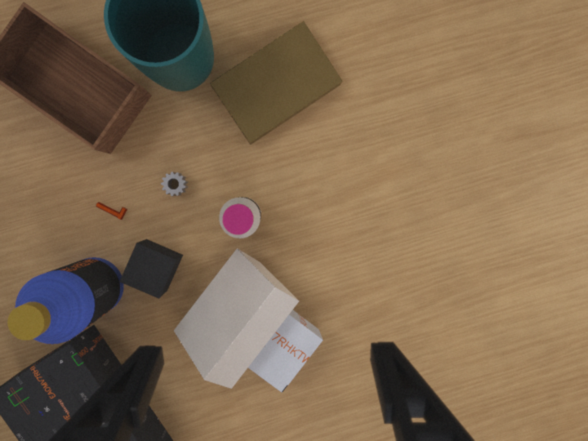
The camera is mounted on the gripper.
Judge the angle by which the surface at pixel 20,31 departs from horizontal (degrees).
90

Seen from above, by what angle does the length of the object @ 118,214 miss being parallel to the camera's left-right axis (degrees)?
28

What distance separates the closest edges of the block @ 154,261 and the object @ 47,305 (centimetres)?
1

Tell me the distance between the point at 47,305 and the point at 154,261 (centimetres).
13

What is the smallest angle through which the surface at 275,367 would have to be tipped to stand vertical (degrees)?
90

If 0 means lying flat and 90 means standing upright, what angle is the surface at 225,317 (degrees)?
51

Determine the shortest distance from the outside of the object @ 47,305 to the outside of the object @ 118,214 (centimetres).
5

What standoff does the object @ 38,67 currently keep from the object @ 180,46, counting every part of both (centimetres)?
1

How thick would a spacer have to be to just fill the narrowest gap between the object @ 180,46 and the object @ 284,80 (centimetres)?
1

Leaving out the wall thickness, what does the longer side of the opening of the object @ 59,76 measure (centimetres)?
14

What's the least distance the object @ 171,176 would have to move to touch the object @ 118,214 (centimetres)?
5

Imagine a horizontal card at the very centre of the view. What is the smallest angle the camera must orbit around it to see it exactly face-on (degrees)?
4

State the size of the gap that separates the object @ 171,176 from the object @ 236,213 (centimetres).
5

